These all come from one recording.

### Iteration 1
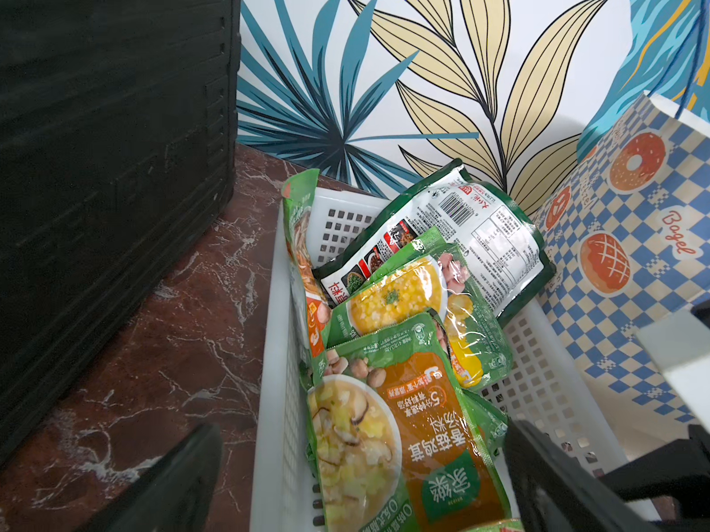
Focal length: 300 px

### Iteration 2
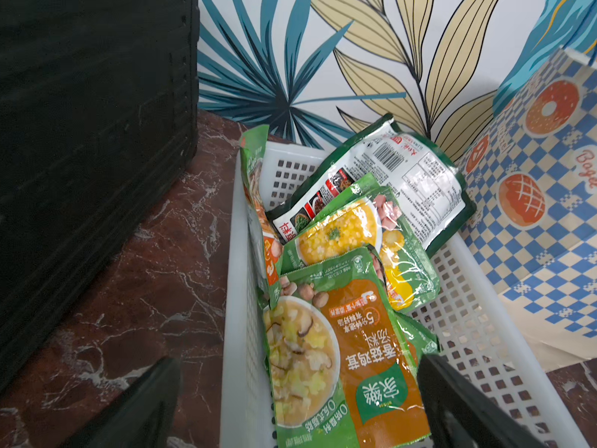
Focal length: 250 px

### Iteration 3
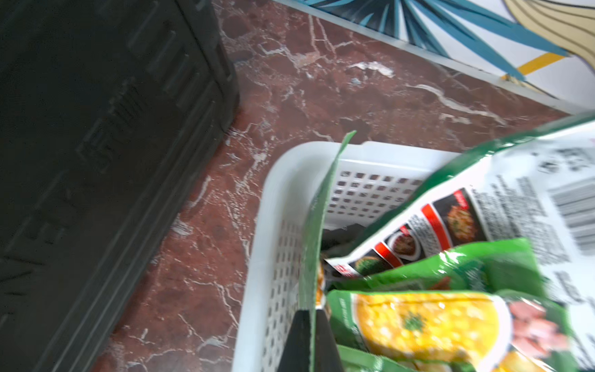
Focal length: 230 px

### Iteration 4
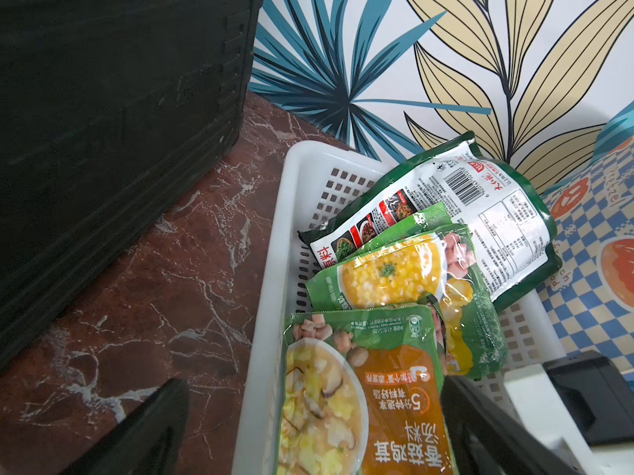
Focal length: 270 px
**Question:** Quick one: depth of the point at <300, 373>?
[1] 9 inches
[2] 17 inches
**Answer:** 1

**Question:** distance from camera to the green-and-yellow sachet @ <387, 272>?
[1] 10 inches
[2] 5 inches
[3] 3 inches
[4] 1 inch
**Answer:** 1

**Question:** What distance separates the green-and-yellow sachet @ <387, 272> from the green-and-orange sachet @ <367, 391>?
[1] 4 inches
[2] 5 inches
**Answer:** 1

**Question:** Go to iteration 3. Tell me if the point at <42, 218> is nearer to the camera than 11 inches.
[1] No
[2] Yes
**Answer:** 2

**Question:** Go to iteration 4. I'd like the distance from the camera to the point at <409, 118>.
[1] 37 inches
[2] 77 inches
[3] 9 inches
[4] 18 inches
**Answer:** 4

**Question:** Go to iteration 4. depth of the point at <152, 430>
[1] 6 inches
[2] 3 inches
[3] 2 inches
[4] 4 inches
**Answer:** 2

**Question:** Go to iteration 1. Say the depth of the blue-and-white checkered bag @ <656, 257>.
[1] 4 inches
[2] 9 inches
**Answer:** 2

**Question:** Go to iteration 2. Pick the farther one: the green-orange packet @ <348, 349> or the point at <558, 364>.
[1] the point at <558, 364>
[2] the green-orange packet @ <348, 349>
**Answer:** 1

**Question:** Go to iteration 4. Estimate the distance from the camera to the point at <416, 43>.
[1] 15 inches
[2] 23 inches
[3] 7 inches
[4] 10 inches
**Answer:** 1

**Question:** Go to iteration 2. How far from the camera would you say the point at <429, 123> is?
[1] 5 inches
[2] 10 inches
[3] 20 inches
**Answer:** 3

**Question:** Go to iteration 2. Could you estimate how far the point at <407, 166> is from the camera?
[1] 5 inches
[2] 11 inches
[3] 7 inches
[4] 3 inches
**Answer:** 2

